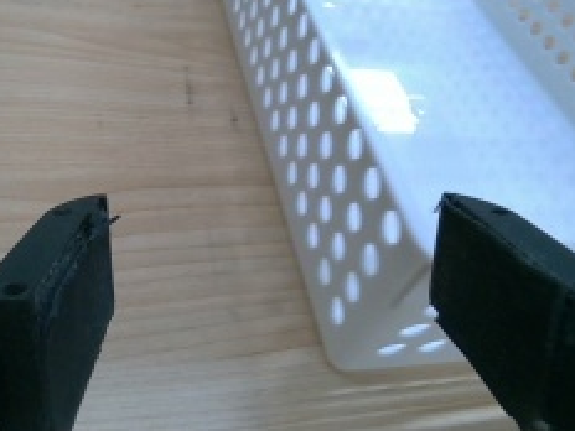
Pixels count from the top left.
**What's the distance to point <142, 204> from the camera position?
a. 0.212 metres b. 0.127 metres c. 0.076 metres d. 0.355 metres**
a

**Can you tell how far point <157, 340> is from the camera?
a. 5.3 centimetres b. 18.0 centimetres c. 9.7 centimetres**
b

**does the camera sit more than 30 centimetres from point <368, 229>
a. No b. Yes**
a

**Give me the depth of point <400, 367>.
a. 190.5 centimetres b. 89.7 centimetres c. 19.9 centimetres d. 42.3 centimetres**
c

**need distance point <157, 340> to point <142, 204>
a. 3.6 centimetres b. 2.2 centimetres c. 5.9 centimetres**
c

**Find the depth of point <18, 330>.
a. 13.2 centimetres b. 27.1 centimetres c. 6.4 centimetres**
c

